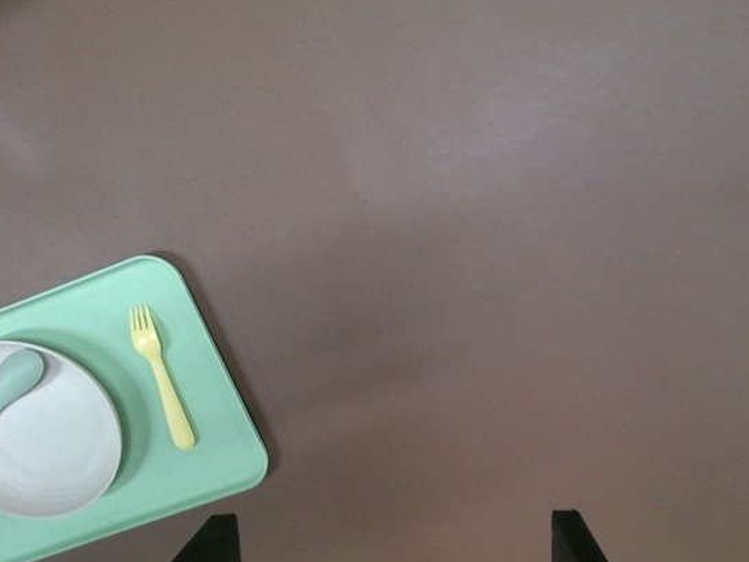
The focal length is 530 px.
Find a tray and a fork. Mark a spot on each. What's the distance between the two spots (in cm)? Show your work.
Tray: pixel (78, 320), depth ≈ 53.0 cm
Fork: pixel (146, 340), depth ≈ 53.1 cm
Difference in the image plane ≈ 7.1 cm
Depth difference = 53.1 - 53.0 = 0.1 cm
Straight-line distance = √(difference in the image plane² + depth difference²) = √(7.1² + 0.1²) = 7.1 cm
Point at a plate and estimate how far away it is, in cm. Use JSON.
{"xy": [54, 440], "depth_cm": 56.3}
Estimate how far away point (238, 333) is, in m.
0.538
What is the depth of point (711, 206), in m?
0.501
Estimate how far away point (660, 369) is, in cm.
54.5
